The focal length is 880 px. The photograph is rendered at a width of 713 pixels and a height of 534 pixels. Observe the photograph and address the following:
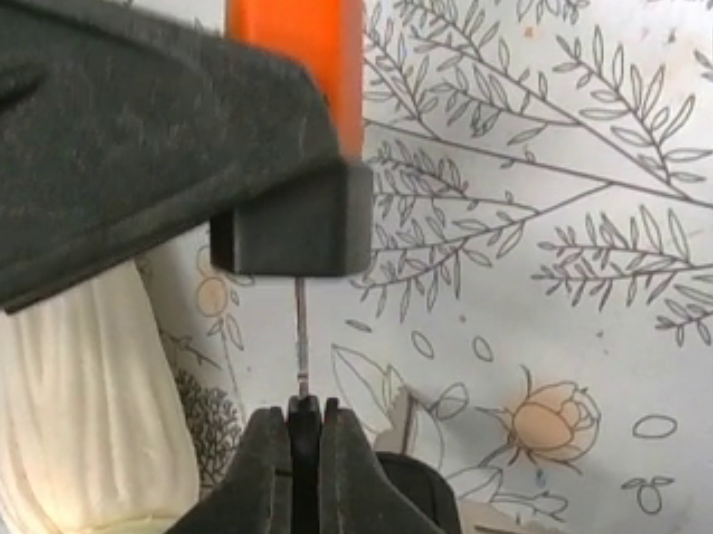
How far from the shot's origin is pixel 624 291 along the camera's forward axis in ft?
0.565

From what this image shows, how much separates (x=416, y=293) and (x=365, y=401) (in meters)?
0.030

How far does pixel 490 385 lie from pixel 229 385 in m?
0.081

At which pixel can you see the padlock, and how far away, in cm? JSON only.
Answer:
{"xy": [300, 16], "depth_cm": 11.2}

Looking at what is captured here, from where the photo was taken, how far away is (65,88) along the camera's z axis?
104 millimetres

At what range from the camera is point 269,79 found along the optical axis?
10.5cm

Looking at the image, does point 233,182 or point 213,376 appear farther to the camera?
point 213,376

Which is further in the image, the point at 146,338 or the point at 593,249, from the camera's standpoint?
the point at 146,338

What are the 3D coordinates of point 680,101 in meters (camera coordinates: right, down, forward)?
(0.060, -0.030, 0.166)

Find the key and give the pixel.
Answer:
[302,347]

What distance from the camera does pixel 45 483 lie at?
0.694 ft

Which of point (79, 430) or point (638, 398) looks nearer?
point (638, 398)

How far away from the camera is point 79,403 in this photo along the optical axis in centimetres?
21.6

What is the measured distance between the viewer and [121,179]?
0.346 feet

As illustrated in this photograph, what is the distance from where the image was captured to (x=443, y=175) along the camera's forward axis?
19.8cm

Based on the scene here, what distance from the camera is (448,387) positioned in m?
0.196

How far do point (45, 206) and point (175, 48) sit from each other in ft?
0.081

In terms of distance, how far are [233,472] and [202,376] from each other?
0.138 meters

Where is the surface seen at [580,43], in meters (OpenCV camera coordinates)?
(0.044, -0.044, 0.179)
